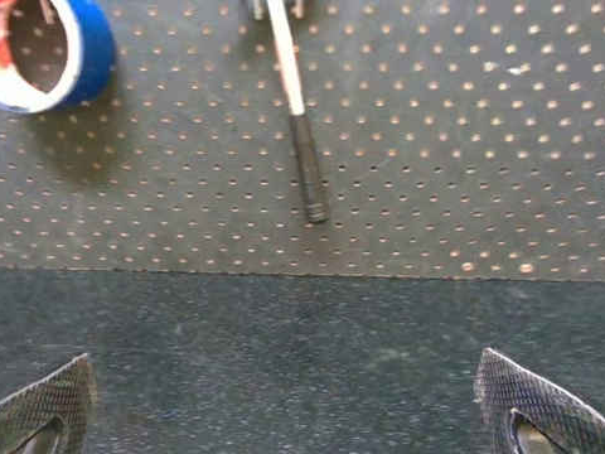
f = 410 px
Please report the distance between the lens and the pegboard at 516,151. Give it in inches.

13.1 inches

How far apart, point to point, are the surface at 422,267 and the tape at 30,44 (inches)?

14.5 inches

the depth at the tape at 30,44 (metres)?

0.306 metres

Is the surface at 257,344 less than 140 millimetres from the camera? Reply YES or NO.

NO

